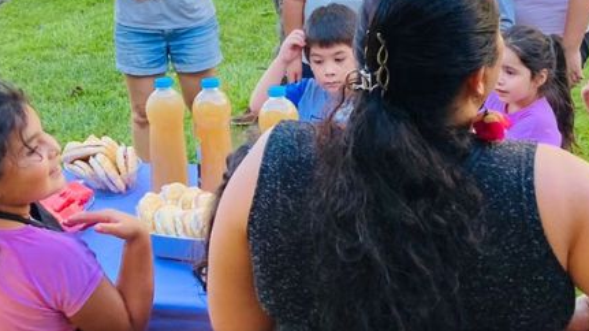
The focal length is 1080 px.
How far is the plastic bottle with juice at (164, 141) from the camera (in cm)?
344.7
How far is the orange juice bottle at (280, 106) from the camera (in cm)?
331.2
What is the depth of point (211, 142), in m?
3.379
